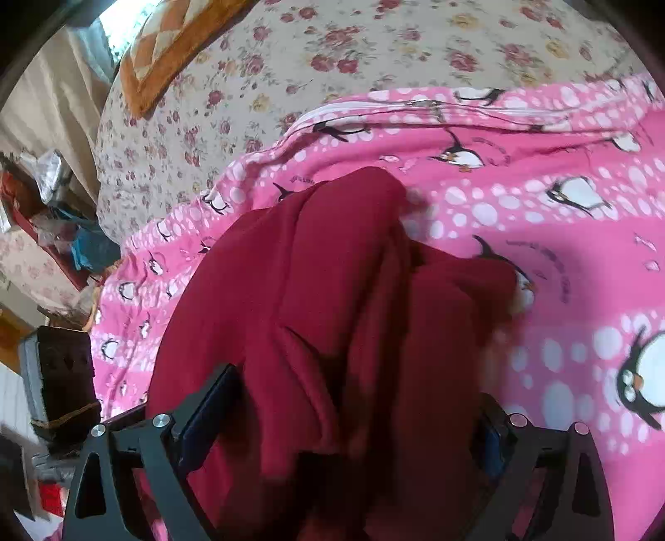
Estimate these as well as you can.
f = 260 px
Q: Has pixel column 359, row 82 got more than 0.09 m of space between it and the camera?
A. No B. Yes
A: B.
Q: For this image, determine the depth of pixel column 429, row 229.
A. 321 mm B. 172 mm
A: B.
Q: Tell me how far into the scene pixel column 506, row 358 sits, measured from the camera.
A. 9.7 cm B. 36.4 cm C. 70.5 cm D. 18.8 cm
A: A.
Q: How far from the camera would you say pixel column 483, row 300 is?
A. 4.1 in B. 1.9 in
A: A.
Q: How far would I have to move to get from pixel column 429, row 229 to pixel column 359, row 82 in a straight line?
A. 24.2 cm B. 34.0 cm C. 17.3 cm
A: C.
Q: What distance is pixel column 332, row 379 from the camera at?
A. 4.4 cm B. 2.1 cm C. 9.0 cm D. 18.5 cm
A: C.
